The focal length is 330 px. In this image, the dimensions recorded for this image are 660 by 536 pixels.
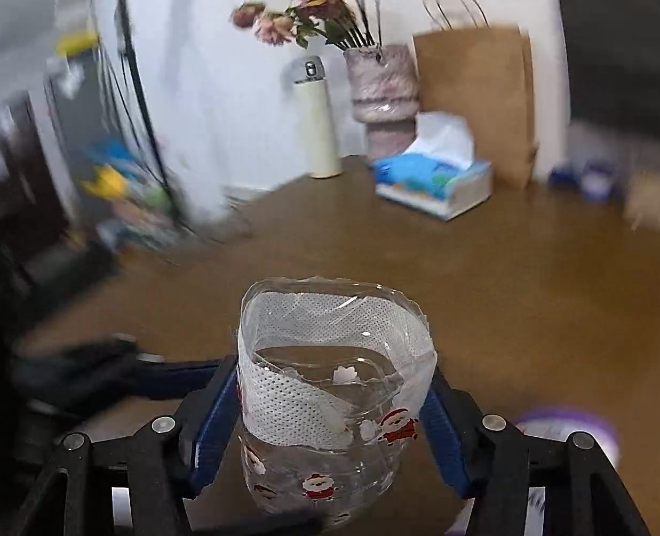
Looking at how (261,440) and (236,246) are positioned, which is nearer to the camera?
(261,440)

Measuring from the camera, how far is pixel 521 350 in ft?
0.69

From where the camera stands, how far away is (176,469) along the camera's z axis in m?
0.06

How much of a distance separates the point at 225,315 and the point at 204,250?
0.557 feet

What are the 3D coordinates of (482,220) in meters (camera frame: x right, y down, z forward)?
(0.193, -0.061, 0.382)

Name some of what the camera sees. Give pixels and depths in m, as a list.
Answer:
- purple lid (563, 414): 0.155 m
- cup (334, 407): 0.078 m

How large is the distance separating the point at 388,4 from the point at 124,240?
2.00 m

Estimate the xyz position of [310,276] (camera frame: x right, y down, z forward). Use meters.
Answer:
(-0.021, 0.009, 0.342)

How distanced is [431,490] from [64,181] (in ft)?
10.70

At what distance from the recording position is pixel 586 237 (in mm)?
310

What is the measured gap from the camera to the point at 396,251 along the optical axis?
35.5cm

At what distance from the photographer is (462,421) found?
7.6 cm

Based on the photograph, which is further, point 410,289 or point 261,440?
point 410,289

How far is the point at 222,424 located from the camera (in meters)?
0.09

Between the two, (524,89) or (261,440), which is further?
(524,89)

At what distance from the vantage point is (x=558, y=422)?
15.2 cm

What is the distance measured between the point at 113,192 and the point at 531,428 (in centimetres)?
249.3

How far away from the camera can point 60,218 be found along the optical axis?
2198mm
